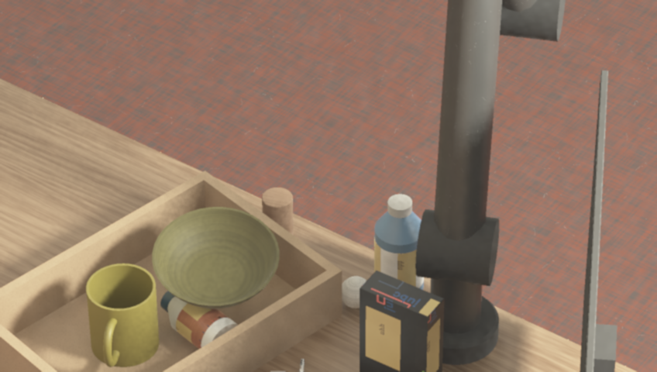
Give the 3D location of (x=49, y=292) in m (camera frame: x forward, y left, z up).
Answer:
(3.364, 0.346, -0.132)

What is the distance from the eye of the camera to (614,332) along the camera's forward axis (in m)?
2.952

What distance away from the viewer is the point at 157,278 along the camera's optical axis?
3433mm

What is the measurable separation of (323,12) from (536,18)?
196.1 cm

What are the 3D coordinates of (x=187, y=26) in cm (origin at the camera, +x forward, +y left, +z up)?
(508.6, 26.5, 29.9)

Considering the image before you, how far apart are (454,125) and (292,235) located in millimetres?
330

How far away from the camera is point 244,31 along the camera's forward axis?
16.648 feet

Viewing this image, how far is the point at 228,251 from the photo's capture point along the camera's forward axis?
11.078 ft

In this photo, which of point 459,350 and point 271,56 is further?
point 271,56

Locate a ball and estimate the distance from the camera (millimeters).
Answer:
[352, 291], 3367 millimeters

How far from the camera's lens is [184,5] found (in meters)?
5.136

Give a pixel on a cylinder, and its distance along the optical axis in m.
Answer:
(279, 207), 3.447 m

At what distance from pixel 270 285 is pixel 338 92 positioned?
1.542 metres

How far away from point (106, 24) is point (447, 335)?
1.937m

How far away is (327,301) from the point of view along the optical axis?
3346 millimetres

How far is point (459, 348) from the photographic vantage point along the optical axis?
329.2cm

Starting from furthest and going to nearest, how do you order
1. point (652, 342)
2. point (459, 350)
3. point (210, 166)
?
point (210, 166) > point (652, 342) > point (459, 350)

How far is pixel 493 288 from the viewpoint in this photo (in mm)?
4530

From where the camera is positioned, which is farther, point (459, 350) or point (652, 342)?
point (652, 342)
